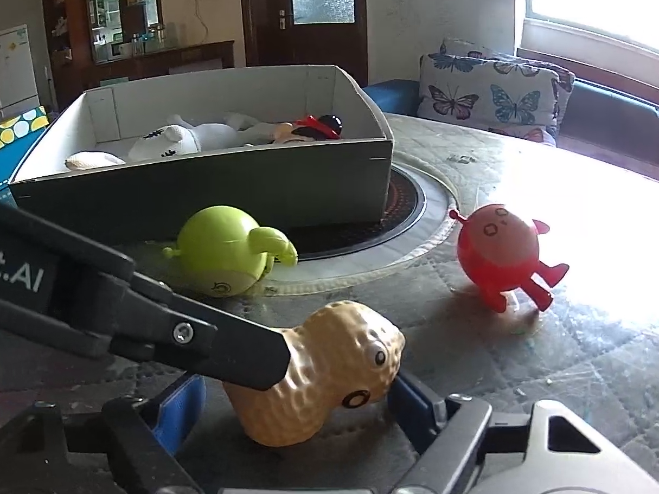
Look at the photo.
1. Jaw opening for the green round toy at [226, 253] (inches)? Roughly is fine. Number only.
2
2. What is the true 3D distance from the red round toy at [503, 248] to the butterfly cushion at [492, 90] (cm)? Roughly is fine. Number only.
150
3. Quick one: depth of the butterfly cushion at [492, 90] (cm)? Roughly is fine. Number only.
132
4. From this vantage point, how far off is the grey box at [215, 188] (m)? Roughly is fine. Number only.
0.26
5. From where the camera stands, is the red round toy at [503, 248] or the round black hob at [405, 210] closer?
red round toy
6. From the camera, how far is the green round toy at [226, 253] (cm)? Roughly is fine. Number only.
20
